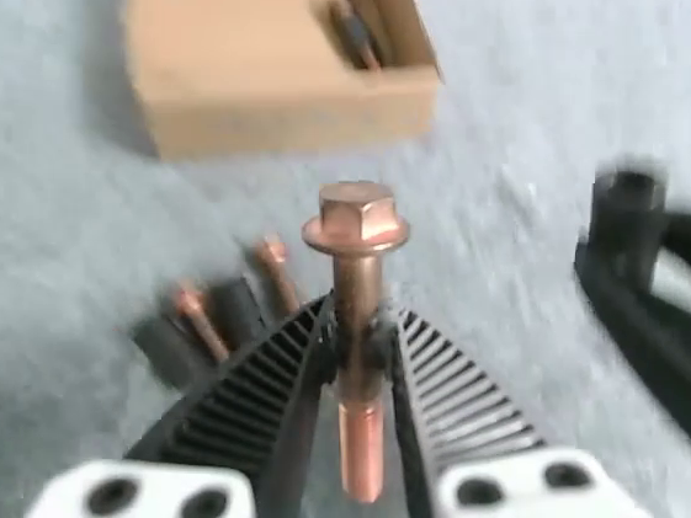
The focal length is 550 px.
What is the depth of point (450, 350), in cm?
10.3
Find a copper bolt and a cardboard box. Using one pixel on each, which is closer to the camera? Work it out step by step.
Copper bolt: pixel (355, 284), depth ≈ 11.2 cm
Cardboard box: pixel (266, 86), depth ≈ 27.6 cm
Comparison: 11.2 < 27.6
Closer: copper bolt
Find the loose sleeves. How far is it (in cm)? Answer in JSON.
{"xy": [217, 321], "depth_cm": 26.0}
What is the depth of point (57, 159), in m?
0.293
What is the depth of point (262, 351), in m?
0.108
